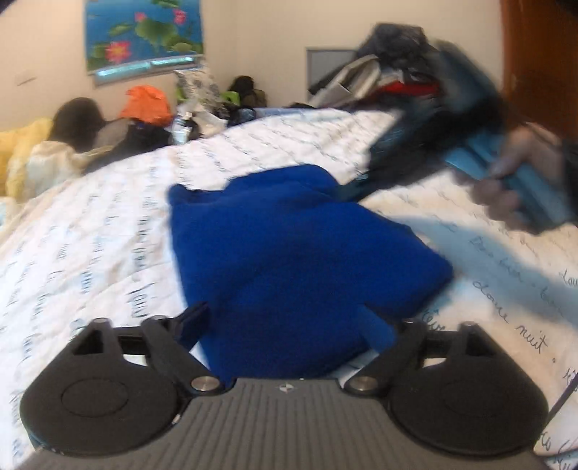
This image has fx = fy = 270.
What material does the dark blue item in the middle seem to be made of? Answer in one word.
Fabric

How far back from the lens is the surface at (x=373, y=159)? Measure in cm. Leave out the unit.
20.8

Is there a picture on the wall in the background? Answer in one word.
Yes

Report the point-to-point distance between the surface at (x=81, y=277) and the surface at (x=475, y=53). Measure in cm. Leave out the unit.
249.7

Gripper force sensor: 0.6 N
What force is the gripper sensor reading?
The gripper force sensor reads 0.6 N.

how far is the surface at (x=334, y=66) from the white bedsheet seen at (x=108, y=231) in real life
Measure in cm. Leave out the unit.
244.6

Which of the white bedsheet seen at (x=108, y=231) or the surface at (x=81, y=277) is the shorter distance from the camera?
surface at (x=81, y=277)

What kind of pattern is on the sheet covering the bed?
Small printed floral motifs

